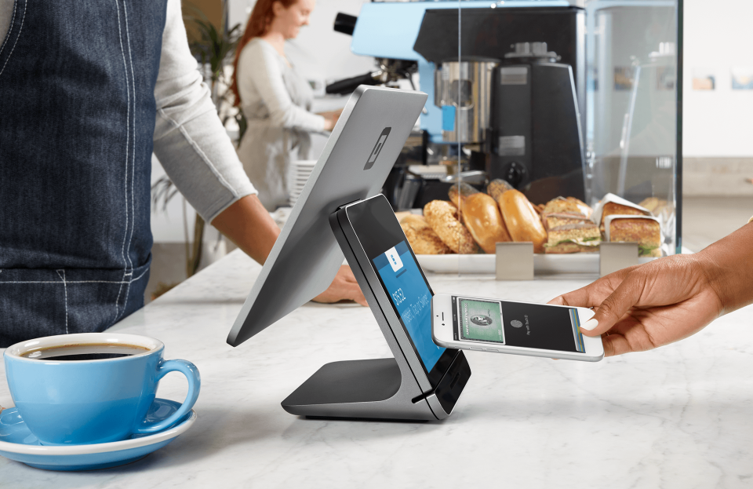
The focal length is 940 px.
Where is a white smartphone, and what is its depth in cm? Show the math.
Pixel: (513, 328)
Opposite edges: (431, 317), (601, 339)
Size in the image = sqrt((601 - 431)**2 + (339 - 317)**2) = 171 px
Physical size ~ 14.0 cm
Distance = focal length * physical size / size in the image = 940 * 14.0 / 171 = 77.0 cm
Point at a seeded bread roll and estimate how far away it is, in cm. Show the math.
Pixel: (522, 219)
Opposite edges: (504, 192), (543, 252)
Size in the image = sqrt((543 - 504)**2 + (252 - 192)**2) = 72 px
Physical size ~ 10.0 cm
Distance = focal length * physical size / size in the image = 940 * 10.0 / 72 = 130.6 cm
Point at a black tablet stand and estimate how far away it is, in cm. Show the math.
Pixel: (374, 374)
Opposite edges: (330, 216), (399, 420)
Size in the image = sqrt((399 - 330)**2 + (420 - 216)**2) = 215 px
Physical size ~ 17.1 cm
Distance = focal length * physical size / size in the image = 940 * 17.1 / 215 = 74.8 cm
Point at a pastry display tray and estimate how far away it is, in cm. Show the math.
Pixel: (538, 262)
Opposite edges: (420, 262), (651, 260)
Size in the image = sqrt((651 - 420)**2 + (262 - 260)**2) = 231 px
Physical size ~ 33.0 cm
Distance = focal length * physical size / size in the image = 940 * 33.0 / 231 = 134.3 cm
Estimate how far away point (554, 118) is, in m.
1.382
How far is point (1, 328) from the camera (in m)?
0.978
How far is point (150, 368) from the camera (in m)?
0.660
